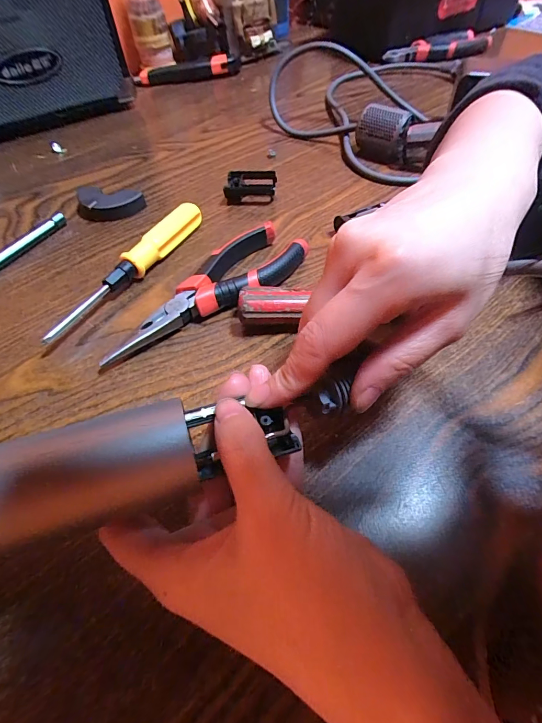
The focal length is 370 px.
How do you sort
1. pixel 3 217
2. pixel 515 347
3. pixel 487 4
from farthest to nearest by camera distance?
pixel 487 4 > pixel 3 217 > pixel 515 347

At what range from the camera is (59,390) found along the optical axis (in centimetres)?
22.2

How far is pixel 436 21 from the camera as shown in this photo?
506mm

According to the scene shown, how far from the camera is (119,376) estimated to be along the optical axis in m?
0.23

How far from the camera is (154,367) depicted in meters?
0.23

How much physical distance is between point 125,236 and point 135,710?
0.976ft

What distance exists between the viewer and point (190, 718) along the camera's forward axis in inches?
5.32

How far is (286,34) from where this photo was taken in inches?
22.73

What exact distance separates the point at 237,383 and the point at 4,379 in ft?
0.53

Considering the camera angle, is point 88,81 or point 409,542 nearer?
point 409,542

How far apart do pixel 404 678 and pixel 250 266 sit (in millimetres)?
248

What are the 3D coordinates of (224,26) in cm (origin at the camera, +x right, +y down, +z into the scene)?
(-6.3, -44.8, 50.1)

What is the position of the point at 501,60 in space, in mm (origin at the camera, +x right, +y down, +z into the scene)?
(355, -462, 575)

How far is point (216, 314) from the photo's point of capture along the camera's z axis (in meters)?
0.25

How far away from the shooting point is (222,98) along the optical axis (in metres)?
0.48

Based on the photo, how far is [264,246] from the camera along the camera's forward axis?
29.4 centimetres

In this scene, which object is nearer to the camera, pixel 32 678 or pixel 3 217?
pixel 32 678

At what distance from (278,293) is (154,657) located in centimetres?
18.6

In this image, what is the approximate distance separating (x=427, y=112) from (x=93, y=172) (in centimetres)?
36.5

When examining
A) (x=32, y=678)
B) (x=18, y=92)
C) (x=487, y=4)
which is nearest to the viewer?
(x=32, y=678)

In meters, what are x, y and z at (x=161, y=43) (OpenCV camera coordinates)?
(-0.143, -0.417, 0.491)

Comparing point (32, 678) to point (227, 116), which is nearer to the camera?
point (32, 678)
